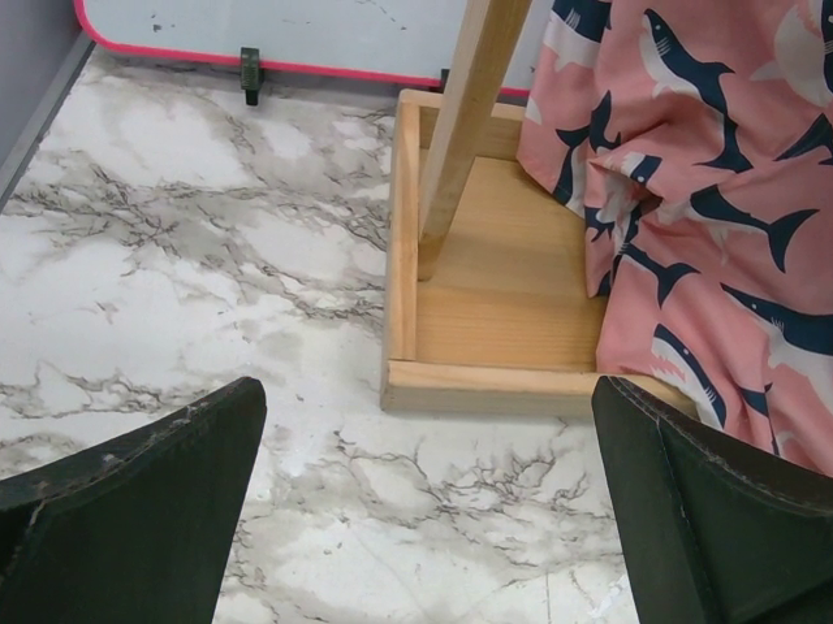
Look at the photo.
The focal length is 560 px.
1. the pink shark-print shorts at (814, 234) less than 70 cm from the end effector fingertips
Answer in JSON.
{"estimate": true}
2. How far off are the gripper fingertips from the wooden rack at (487, 299) in cm? No need to be exact. Answer in JSON.
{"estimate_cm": 27}
